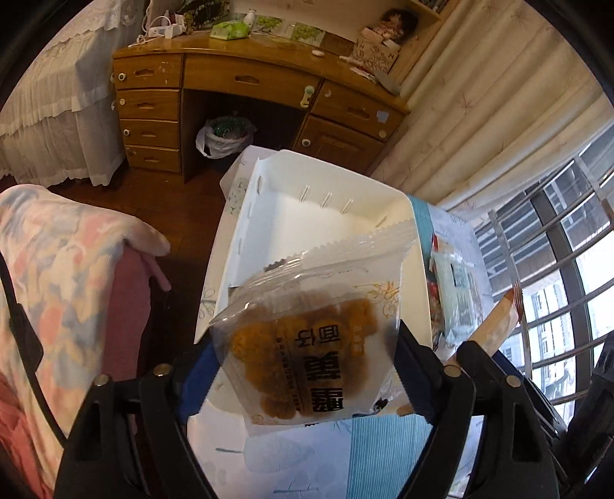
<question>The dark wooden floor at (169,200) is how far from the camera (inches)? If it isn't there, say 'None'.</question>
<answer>It's about 38.5 in away.</answer>
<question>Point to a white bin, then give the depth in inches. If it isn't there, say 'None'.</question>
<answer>(246,246), 12.4 in</answer>
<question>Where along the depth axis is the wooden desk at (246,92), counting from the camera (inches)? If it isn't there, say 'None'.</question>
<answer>Depth: 25.9 in.</answer>
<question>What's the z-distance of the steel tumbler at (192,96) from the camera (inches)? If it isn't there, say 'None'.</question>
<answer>None</answer>
